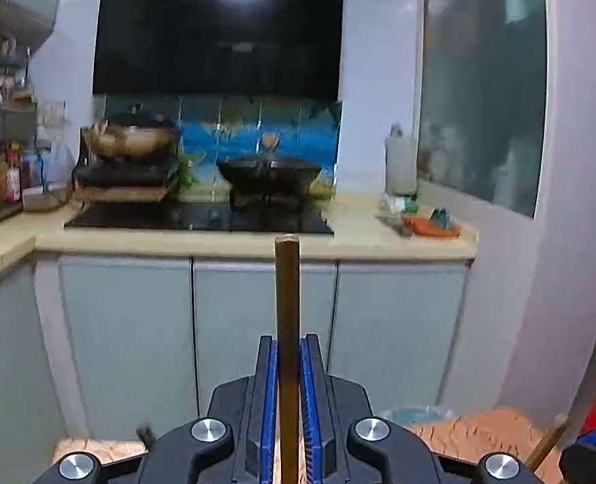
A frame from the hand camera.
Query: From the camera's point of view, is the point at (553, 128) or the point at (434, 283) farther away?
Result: The point at (434, 283).
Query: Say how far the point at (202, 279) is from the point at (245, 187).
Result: 315mm.
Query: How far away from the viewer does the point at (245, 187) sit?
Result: 1193mm.
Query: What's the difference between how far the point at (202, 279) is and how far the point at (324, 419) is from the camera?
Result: 941mm.
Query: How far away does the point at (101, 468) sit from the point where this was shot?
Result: 65mm.
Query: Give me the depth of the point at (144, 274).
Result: 1000mm.
